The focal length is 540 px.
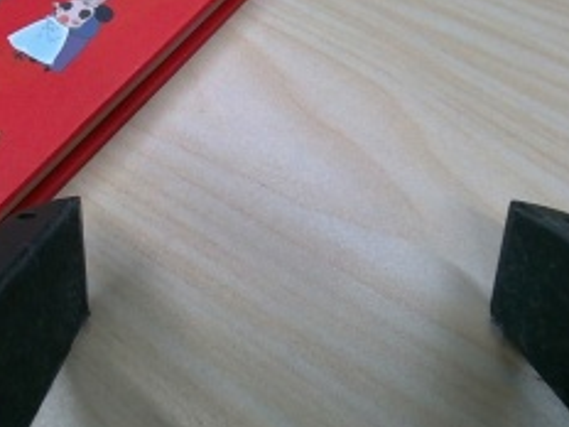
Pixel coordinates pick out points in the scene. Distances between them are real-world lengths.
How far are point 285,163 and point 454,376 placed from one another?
5.3 cm

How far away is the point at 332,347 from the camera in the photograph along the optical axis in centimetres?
10.0

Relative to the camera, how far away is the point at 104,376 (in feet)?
0.31

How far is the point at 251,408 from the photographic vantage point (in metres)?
0.09

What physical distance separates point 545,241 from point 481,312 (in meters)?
0.03

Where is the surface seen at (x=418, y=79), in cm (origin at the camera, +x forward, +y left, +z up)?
(13.1, -3.2, 3.3)

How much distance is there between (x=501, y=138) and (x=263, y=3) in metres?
0.07

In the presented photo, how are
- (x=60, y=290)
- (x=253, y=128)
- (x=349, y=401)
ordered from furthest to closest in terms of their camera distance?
1. (x=253, y=128)
2. (x=349, y=401)
3. (x=60, y=290)

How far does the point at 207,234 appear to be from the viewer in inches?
4.26

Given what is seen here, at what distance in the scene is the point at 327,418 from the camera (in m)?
0.10

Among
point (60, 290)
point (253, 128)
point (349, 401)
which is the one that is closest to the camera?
point (60, 290)

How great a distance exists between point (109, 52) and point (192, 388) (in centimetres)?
7.3

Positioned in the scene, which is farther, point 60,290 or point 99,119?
point 99,119

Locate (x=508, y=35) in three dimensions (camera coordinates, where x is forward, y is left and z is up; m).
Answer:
(0.140, -0.058, 0.046)

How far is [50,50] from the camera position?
0.11m

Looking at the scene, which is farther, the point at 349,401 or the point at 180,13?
the point at 180,13

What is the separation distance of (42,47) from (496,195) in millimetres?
105

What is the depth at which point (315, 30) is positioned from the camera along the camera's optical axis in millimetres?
136

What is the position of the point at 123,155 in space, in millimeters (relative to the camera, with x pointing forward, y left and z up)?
(115, 36, 13)

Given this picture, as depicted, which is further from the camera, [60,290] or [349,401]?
[349,401]

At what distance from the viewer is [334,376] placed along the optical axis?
0.10 m

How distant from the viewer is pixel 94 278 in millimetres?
102
